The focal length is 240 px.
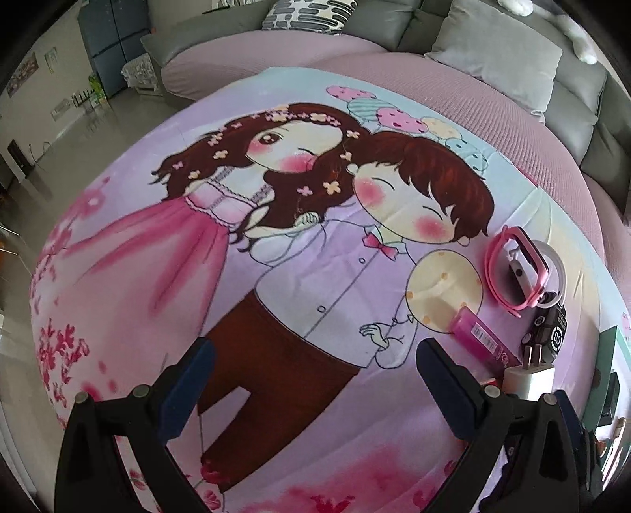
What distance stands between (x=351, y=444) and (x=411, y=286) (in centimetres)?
10.6

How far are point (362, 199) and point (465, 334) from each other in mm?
122

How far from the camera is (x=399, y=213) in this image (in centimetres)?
17.2

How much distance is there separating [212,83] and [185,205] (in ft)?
2.19

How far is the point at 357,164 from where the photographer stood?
0.627 feet

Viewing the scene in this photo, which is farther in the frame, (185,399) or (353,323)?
(353,323)

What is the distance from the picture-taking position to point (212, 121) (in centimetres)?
22.2

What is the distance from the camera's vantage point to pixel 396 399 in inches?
4.76

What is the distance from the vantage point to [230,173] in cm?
18.5

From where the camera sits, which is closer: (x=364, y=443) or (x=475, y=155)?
(x=364, y=443)

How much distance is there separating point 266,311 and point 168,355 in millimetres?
71

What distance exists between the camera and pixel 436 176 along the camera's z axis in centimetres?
19.0

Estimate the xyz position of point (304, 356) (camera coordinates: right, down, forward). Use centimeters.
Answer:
(-0.6, 4.7, 13.1)

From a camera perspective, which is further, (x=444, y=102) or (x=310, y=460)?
(x=444, y=102)

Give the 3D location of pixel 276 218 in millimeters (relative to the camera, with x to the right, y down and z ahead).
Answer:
(-27, -38, 167)

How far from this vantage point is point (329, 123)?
8.49 inches

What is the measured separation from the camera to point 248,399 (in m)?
0.12
